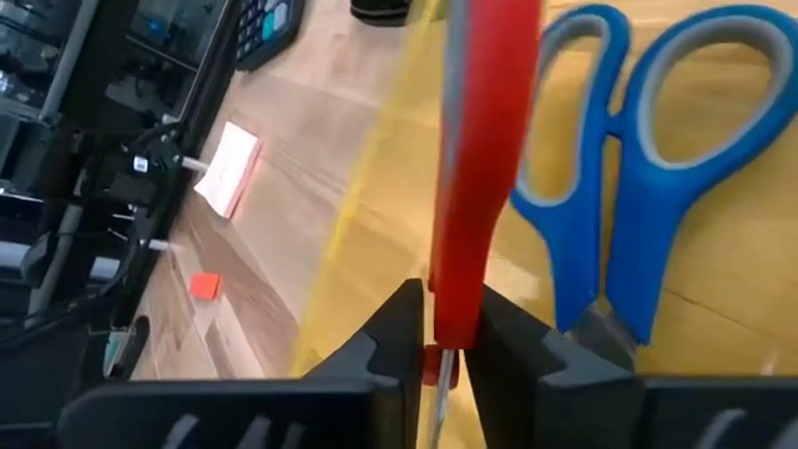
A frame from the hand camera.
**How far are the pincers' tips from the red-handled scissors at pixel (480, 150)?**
The red-handled scissors at pixel (480, 150) is 0.064 metres away.

